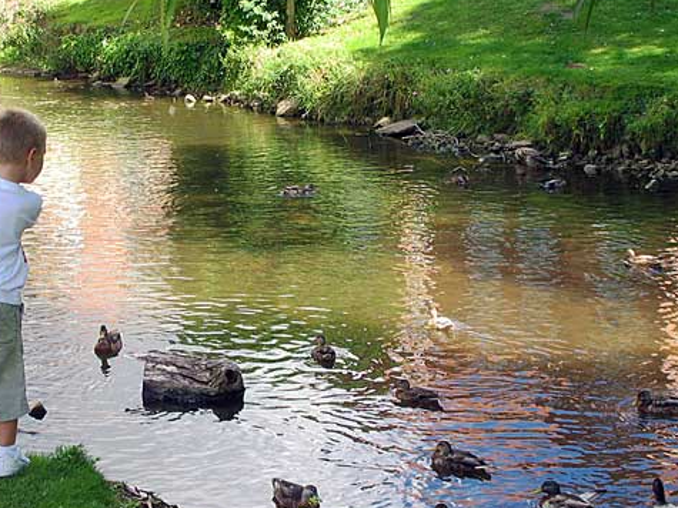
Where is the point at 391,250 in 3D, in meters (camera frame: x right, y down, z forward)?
(0.60, -0.04, 14.62)

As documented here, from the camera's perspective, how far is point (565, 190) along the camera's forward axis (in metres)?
17.7

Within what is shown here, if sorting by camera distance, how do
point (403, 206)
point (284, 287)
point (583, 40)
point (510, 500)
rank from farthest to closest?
point (583, 40)
point (403, 206)
point (284, 287)
point (510, 500)

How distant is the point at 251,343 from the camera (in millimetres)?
11268

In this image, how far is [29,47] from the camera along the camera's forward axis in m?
33.3

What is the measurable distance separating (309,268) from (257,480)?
5.48 meters

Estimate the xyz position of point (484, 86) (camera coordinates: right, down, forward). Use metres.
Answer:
(2.44, -2.83, 21.40)

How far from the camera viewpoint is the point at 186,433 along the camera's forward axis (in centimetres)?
922

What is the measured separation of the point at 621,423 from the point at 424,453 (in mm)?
1642

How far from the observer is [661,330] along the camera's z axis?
38.7 ft

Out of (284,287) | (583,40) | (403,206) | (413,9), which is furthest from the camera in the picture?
(413,9)

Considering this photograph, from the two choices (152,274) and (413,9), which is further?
(413,9)

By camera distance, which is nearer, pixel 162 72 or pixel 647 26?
pixel 647 26

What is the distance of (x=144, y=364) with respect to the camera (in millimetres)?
10264

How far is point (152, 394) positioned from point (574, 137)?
11.4 metres

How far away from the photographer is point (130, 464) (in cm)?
857

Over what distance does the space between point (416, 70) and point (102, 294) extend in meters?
11.5

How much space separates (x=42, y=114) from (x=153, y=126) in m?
2.84

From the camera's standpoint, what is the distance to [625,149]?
1894 cm

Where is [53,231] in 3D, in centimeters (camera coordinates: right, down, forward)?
(-353, -27, 1530)

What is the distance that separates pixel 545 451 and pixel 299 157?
11729mm

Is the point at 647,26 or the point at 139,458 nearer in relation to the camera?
the point at 139,458

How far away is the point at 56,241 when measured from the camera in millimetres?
14814
